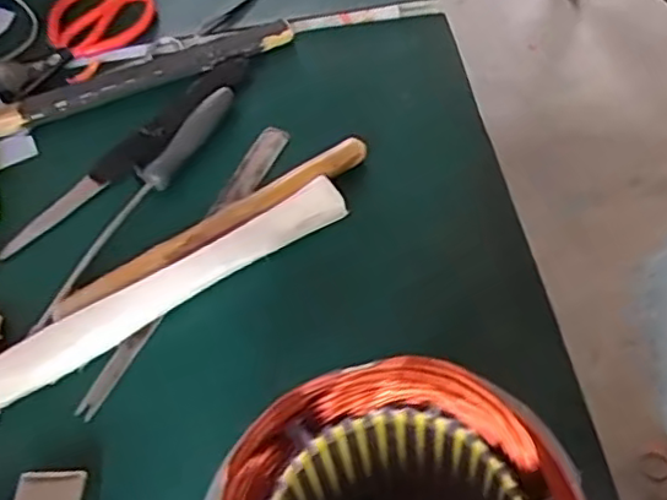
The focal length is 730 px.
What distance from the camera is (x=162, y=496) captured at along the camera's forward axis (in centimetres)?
45.9

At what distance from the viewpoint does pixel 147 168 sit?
572 mm

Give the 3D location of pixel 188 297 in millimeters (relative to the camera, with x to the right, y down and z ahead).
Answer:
(-99, 32, 513)

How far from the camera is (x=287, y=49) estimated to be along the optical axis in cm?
63.7

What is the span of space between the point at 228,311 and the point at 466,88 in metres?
0.27

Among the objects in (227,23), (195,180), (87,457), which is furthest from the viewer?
(227,23)

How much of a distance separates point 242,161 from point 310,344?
6.55 inches

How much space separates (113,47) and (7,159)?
0.14 meters

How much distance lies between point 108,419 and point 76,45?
0.35 metres

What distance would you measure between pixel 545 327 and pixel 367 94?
0.25m

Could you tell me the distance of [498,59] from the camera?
1.63m

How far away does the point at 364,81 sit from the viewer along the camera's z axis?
60.9 centimetres

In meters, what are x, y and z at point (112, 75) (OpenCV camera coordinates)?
(-0.187, -0.150, 0.630)

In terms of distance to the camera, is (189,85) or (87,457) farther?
(189,85)

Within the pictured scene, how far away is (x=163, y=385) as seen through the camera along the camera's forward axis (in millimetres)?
492

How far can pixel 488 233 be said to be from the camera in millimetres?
544

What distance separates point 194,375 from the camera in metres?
0.50

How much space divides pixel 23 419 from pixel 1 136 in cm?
24.8

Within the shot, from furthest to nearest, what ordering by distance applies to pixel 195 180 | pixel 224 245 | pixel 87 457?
pixel 195 180
pixel 224 245
pixel 87 457

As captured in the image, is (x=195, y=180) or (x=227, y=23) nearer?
(x=195, y=180)

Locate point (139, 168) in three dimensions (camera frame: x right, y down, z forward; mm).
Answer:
(-150, -64, 579)

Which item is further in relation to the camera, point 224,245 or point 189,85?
point 189,85

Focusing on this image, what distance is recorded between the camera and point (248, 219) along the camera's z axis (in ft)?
1.75
